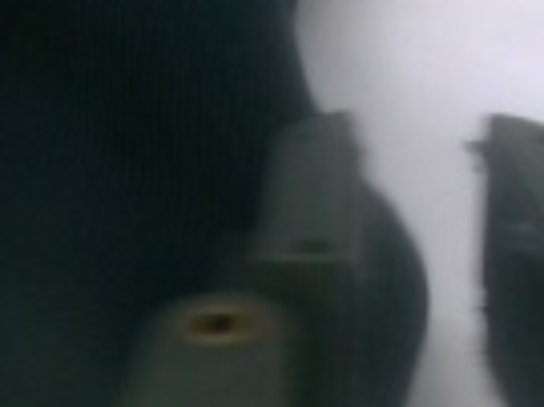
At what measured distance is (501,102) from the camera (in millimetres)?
158

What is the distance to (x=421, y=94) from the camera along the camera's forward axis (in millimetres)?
161

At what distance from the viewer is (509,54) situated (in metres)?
0.16

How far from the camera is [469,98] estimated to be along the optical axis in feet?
0.52

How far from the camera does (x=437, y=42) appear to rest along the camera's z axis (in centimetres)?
16.5

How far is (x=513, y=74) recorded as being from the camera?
160mm

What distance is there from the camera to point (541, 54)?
6.34 inches
